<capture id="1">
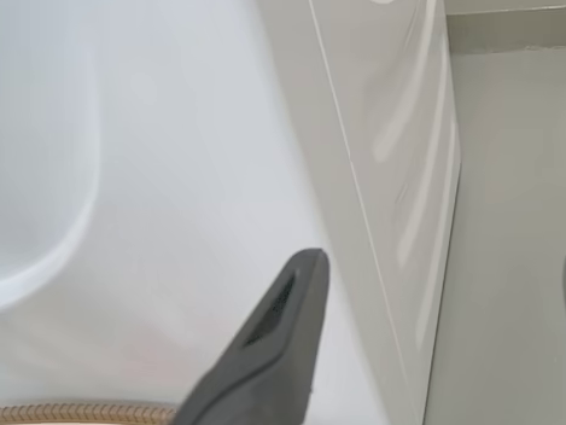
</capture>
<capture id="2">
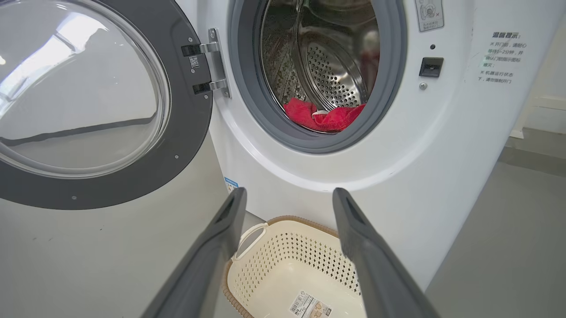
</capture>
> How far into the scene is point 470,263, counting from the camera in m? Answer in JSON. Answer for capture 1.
{"answer_m": 0.649}
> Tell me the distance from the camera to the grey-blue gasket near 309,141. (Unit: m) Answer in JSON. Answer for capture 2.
{"answer_m": 0.434}
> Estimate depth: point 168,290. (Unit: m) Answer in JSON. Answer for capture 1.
{"answer_m": 0.352}
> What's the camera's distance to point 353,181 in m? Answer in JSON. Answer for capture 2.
{"answer_m": 0.409}
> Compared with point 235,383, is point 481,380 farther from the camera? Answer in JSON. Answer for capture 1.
{"answer": true}
